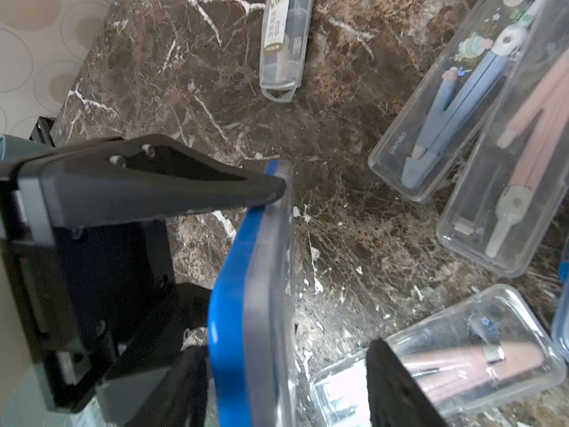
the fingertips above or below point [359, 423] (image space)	above
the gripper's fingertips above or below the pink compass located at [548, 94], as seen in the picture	below
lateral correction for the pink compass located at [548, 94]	right
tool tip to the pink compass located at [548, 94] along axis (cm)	11.1
